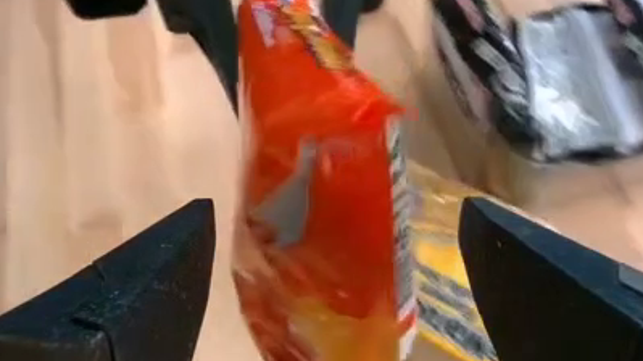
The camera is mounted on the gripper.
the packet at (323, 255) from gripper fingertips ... 0.8 cm
